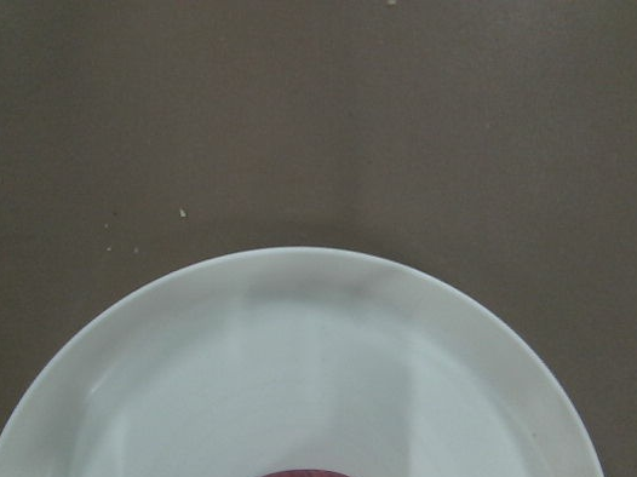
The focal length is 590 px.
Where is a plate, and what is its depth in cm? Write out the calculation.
Position in the image: (142, 413)
Opposite edges: (12, 414), (578, 414)
Apparent size = 578 - 12 = 566 px
Actual size ~ 17.9 cm
Depth = focal length * actual size / apparent size = 590 * 17.9 / 566 = 18.7 cm
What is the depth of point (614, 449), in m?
0.21
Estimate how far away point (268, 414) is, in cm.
19.4
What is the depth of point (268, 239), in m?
0.20
